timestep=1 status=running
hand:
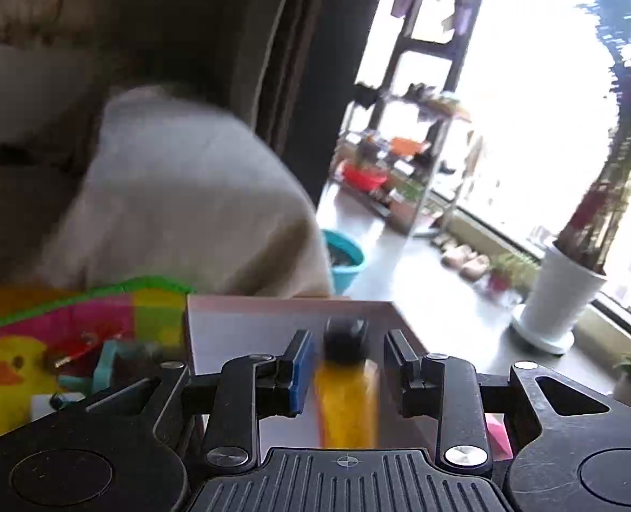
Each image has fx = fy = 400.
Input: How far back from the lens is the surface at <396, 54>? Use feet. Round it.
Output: 10 feet.
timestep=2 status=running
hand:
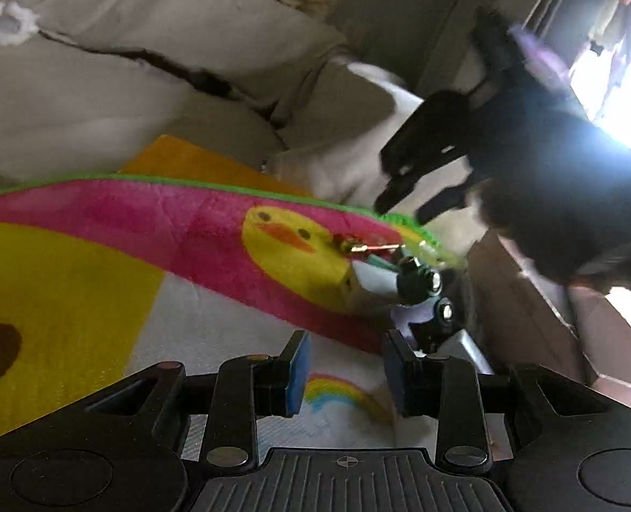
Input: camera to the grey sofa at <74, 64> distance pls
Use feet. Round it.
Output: 2 feet.
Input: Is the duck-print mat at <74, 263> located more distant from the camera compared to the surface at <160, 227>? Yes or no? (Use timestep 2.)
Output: No.
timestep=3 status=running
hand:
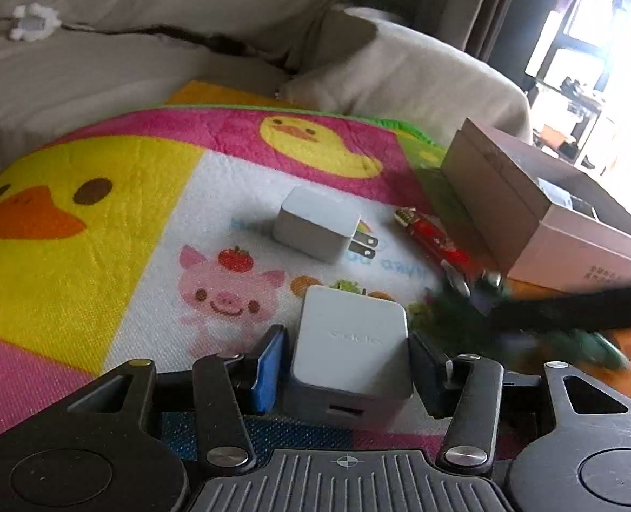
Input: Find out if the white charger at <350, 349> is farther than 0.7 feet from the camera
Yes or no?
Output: No.
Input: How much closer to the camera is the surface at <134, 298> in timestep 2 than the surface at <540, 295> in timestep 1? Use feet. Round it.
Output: 4 feet.
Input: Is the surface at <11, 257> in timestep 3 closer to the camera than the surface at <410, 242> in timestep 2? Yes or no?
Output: Yes.
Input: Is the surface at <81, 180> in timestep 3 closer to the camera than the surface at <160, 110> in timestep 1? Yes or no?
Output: Yes.
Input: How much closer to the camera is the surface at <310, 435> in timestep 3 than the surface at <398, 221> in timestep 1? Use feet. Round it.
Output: 7 feet.
